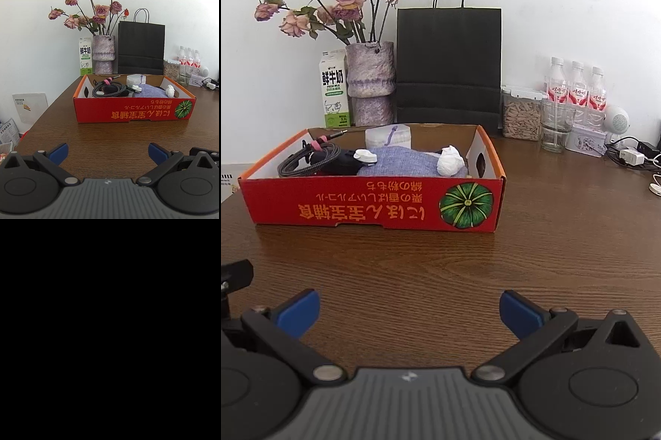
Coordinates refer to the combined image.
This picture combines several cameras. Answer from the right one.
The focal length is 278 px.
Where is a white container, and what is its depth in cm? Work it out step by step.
Location: (387, 136)
Edges: (365, 139), (411, 135)
Apparent size = sqrt((411 - 365)**2 + (139 - 135)**2) = 46 px
Real size ~ 6.9 cm
Distance = focal length * real size / apparent size = 278 * 6.9 / 46 = 41.7 cm
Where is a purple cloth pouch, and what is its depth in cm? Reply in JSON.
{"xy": [399, 166], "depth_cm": 33.7}
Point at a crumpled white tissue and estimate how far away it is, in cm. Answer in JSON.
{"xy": [449, 162], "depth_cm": 32.8}
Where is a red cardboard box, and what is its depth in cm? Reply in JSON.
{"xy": [373, 209], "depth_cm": 31.4}
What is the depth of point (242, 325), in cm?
7.6
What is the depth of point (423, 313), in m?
0.232
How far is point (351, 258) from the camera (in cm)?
29.3
